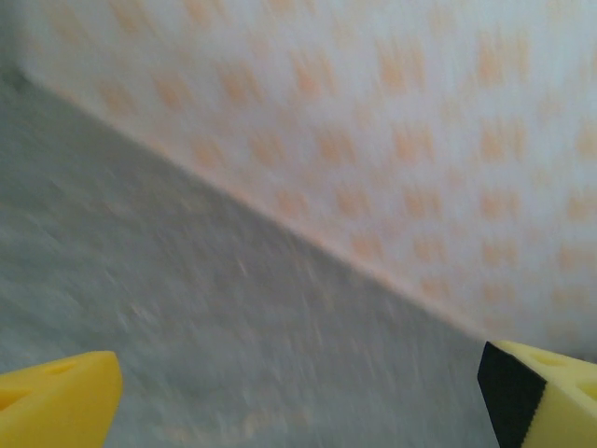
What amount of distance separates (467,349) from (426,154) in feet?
1.250

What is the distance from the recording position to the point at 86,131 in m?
0.494

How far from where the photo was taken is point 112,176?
477mm

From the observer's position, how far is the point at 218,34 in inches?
15.88

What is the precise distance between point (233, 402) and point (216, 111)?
353 millimetres

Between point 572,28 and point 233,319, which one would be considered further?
point 233,319

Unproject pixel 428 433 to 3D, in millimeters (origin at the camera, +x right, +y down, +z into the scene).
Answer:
(187, 289, 504)

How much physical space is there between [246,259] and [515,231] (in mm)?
365

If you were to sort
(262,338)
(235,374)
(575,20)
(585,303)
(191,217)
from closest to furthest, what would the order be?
(575,20) → (235,374) → (262,338) → (191,217) → (585,303)

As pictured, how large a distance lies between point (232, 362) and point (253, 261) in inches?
5.50

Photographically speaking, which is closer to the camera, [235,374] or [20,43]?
[235,374]

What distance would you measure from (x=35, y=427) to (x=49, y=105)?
1.785 ft

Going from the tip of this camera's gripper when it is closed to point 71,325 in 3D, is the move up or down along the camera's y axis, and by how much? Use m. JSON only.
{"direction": "down", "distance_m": 0.067}

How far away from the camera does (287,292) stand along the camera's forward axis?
1.687ft

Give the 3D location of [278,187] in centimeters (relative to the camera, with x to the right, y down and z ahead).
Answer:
(-2.3, -5.5, 54.1)

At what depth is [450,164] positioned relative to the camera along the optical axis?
444mm

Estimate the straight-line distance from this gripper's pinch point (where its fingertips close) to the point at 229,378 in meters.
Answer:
0.359

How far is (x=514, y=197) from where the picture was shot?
1.485 feet

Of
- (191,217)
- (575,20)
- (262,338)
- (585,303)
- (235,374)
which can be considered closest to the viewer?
(575,20)

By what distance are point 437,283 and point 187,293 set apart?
1.301ft

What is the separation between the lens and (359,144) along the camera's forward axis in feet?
1.498

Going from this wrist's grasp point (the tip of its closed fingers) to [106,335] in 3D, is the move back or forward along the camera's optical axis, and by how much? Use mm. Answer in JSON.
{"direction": "forward", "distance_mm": 286}

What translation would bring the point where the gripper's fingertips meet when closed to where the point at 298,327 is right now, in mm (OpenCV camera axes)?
(6, 103, 400)

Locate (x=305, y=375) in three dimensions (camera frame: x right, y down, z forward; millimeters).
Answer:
(15, 190, 462)

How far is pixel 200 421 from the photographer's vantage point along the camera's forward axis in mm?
379

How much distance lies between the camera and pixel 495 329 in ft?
2.129
